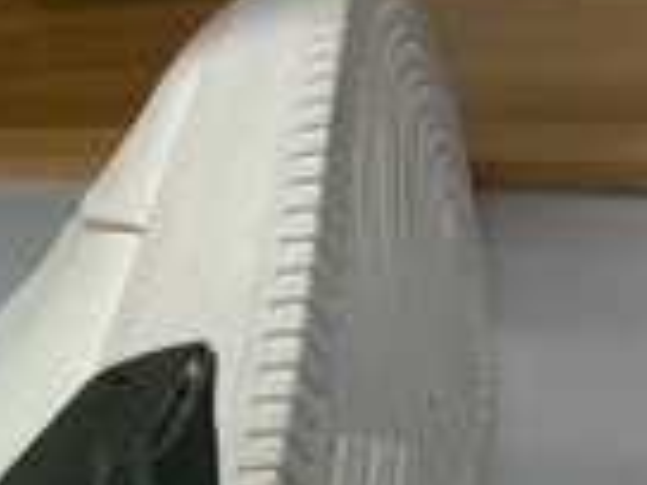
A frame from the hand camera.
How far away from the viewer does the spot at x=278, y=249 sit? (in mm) about 153 mm
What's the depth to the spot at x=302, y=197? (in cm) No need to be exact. about 16 cm
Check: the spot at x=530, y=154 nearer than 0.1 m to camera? no
